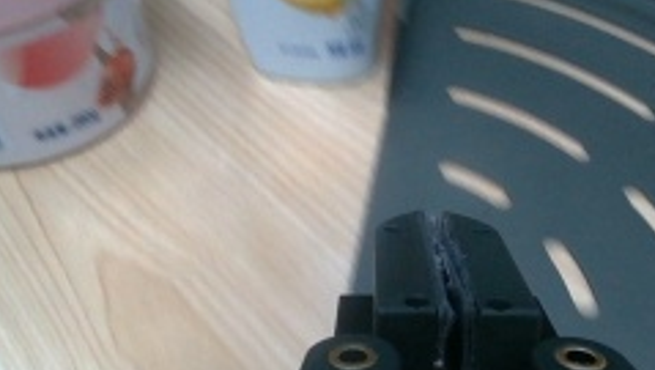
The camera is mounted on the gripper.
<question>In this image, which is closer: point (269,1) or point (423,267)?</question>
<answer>It looks like point (423,267) is nearer.</answer>
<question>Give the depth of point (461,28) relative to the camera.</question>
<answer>That's 26.3 centimetres.</answer>
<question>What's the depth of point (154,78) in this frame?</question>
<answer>The camera is 23.9 centimetres from point (154,78).</answer>
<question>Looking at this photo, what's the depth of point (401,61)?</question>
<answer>Roughly 24.6 centimetres.</answer>
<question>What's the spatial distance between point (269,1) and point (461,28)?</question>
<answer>Around 9.3 centimetres, point to point.</answer>
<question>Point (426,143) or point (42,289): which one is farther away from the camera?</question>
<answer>The farther one is point (426,143).</answer>
